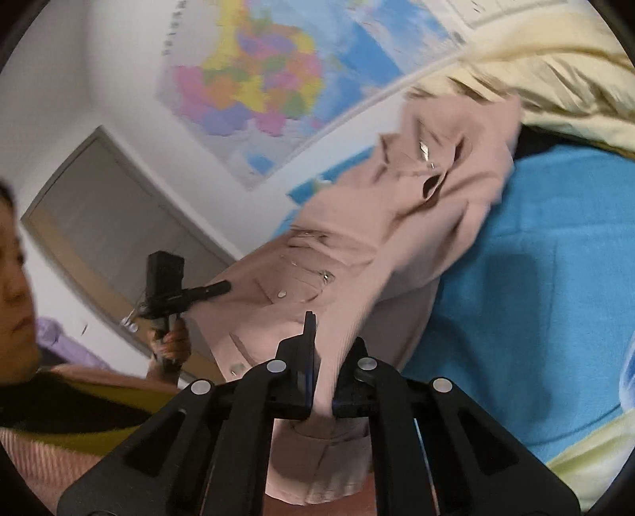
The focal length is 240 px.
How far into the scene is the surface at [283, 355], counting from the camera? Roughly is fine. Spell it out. Eighty-seven millimetres
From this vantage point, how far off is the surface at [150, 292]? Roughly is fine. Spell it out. Two hundred ninety-six millimetres
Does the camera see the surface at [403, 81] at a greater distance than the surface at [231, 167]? No
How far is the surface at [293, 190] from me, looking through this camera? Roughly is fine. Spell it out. Eight hundred seventy-three millimetres
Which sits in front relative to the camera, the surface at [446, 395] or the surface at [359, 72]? The surface at [446, 395]
